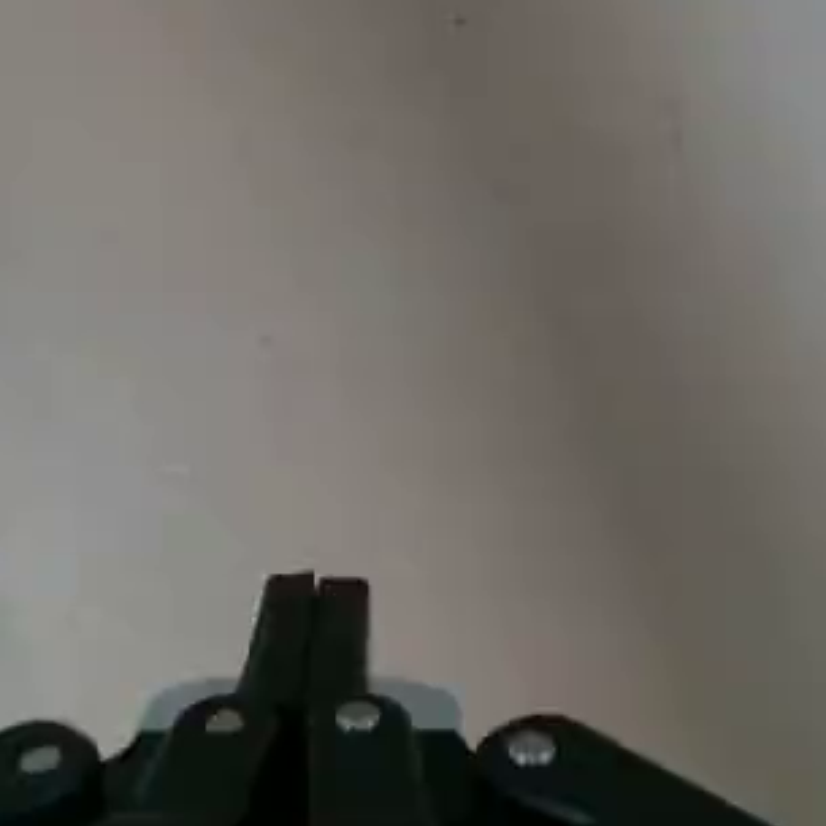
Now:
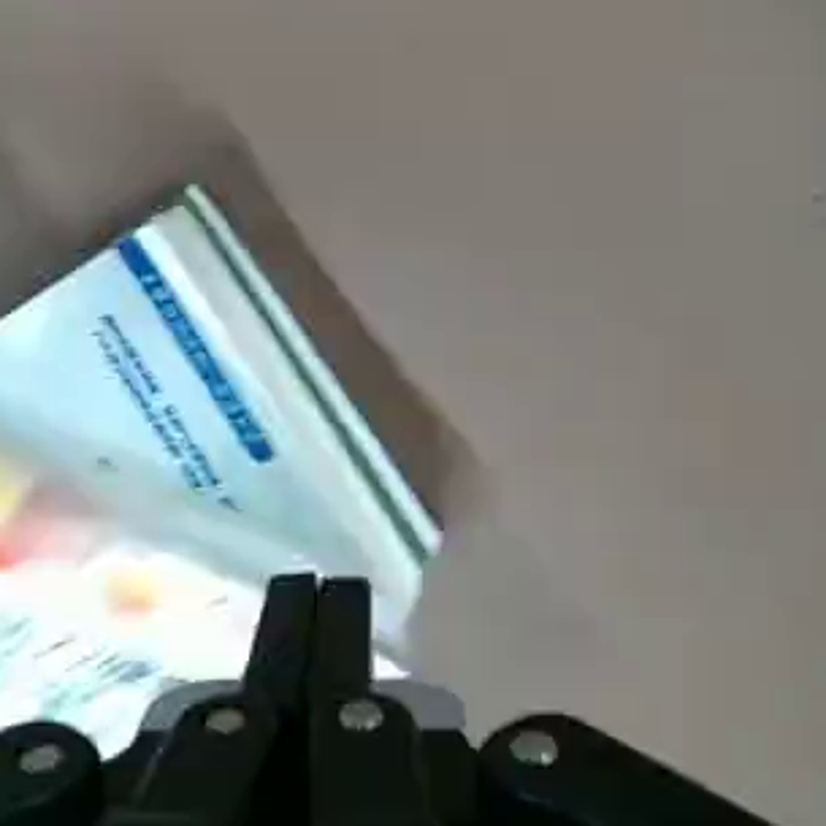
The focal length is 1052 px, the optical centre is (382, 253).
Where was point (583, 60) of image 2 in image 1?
[90, 194]
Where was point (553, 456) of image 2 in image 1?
[32, 513]
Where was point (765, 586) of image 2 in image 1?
[194, 638]
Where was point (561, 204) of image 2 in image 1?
[59, 309]
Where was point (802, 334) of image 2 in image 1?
[243, 444]
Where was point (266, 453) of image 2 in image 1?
out of view
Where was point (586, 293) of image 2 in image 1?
[72, 385]
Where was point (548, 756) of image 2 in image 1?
on the gripper
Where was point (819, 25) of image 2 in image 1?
[282, 203]
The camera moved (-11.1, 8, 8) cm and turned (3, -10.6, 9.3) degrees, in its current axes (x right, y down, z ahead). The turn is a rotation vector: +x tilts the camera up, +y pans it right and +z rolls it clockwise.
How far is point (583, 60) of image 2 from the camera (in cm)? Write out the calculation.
Same point in image 1: (90, 194)
Lens distortion: small
Corrected for the turn = (90, 194) rotated by (-3, 10.6, -9.3) degrees = (290, 281)
Shift in x = 290 − 583 = -293 px
Pixels from centre = 290 − 382 = -92 px
Depth = (focal length × move right − pixels from centre × move ahead) / shift = (1052 × (-11.1) − (-92) × 8) / (-293) = (-11677.2 − (-736)) / (-293) = -10941.2 / (-293) = 37.3 cm
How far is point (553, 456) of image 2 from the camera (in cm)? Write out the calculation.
Same point in image 1: (32, 513)
Lens distortion: small
Corrected for the turn = (32, 513) rotated by (-3, 10.6, -9.3) degrees = (283, 597)
Shift in x = 283 − 553 = -270 px
Pixels from centre = 283 − 382 = -99 px
Depth = (focal length × move right − pixels from centre × move ahead) / shift = (1052 × (-11.1) − (-99) × 8) / (-270) = (-11677.2 − (-792)) / (-270) = -10885.2 / (-270) = 40.3 cm
